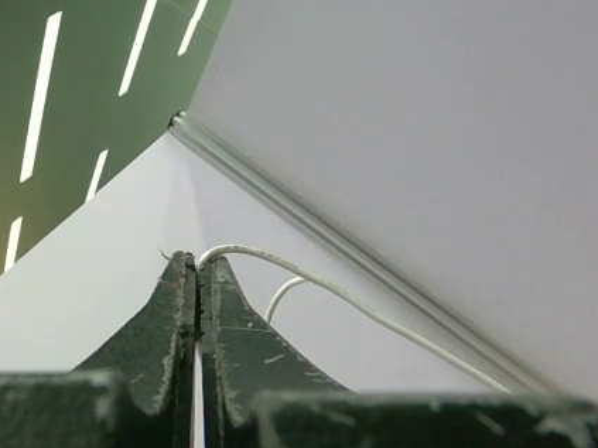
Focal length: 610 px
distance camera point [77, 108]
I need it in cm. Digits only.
121.4
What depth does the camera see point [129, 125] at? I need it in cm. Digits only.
125.7
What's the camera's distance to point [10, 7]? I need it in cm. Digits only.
129.0
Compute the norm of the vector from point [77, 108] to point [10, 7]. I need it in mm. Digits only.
329
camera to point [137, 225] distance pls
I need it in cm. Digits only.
89.1
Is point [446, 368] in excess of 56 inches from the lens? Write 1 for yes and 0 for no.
0
